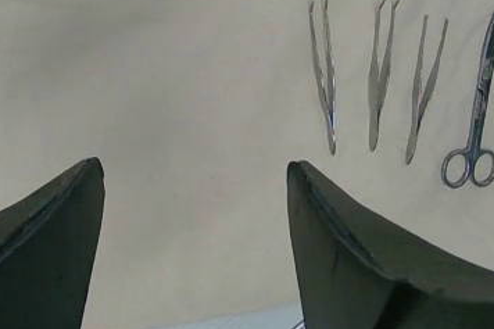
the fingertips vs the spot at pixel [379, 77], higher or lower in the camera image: lower
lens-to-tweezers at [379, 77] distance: 36.2 centimeters
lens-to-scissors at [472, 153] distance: 40.1 centimeters
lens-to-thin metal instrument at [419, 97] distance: 37.6 centimeters
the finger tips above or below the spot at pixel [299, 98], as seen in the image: below
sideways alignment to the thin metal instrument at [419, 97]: right by 14.4 centimeters
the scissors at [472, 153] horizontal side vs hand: right
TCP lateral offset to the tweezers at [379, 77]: right by 11.2 centimeters
